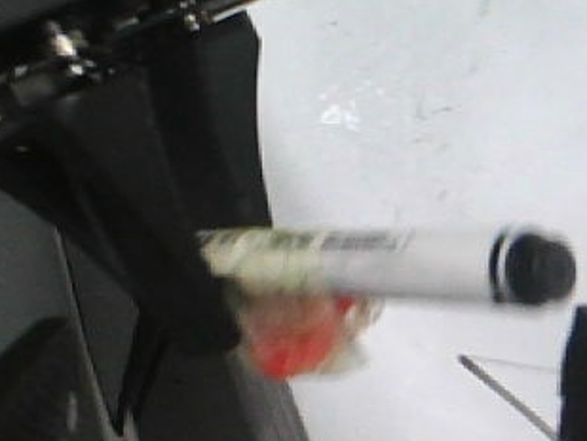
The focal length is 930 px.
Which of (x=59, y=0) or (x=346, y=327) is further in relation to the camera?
(x=346, y=327)

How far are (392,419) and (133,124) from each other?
19.9cm

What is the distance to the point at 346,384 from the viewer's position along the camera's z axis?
36.8cm

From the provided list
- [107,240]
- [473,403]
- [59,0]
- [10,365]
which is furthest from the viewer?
[473,403]

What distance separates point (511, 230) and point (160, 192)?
74 millimetres

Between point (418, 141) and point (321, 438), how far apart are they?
0.125 meters

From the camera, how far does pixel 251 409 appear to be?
0.375 m

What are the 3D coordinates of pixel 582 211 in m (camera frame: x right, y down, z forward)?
(0.108, -0.003, 0.346)

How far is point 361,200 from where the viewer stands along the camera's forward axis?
393 millimetres

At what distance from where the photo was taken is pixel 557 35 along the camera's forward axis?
0.375m

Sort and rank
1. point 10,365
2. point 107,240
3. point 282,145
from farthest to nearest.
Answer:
1. point 282,145
2. point 107,240
3. point 10,365

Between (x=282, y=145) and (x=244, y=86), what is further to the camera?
(x=282, y=145)

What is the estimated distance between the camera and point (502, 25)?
389 millimetres

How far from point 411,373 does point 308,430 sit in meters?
0.046

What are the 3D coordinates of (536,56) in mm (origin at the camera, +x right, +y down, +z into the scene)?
(101, -68, 377)

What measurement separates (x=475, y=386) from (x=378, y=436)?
4.1cm

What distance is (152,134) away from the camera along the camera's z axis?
0.646 feet

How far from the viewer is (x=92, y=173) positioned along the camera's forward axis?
7.58 inches

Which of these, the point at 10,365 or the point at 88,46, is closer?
the point at 10,365

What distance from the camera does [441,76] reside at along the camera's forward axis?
1.295ft

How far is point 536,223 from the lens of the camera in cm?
35.3

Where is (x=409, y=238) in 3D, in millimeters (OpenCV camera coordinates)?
(24, 4, 195)

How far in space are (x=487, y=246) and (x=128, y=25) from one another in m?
0.091
